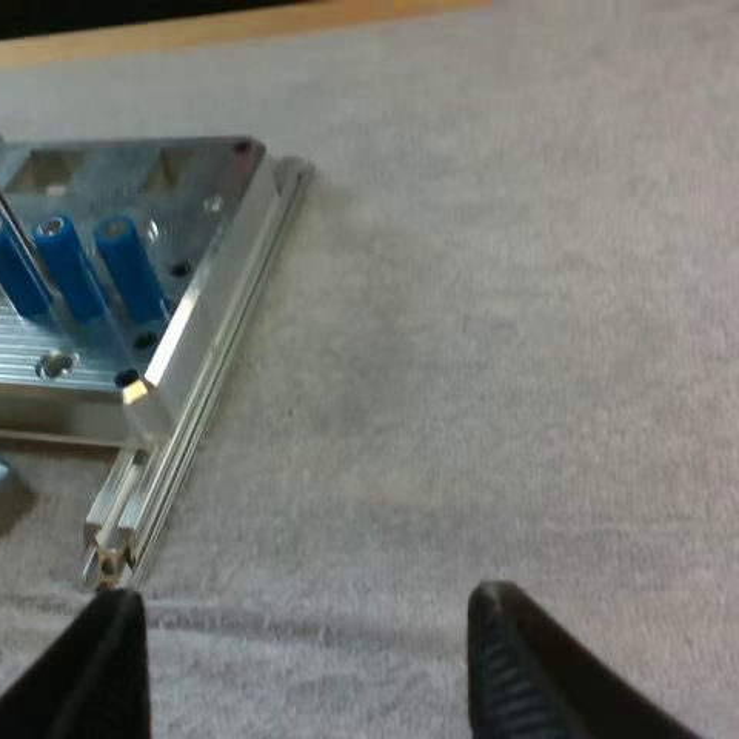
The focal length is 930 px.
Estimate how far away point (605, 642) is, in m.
0.330
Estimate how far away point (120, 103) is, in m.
0.674
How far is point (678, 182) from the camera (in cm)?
47.9
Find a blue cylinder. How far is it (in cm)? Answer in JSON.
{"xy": [117, 239], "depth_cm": 38.6}
